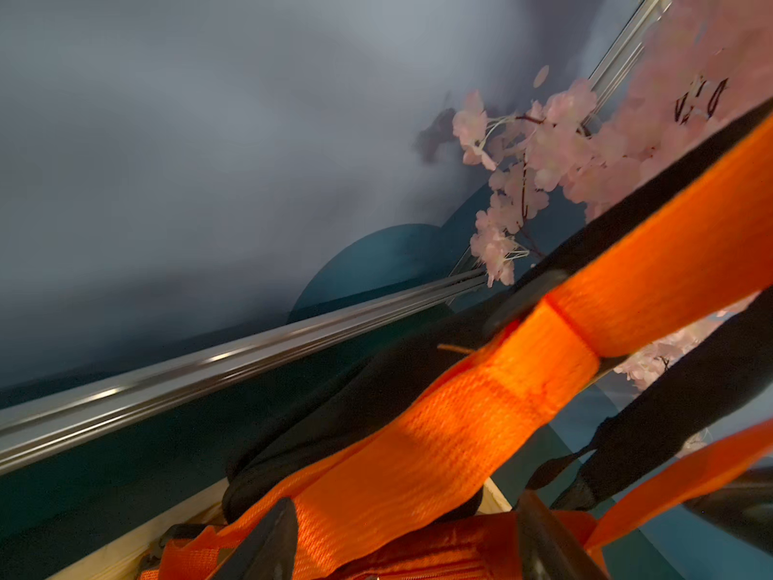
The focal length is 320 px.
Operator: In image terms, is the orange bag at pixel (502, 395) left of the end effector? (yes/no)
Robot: no
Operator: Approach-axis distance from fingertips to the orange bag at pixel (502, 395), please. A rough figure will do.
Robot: 2 cm
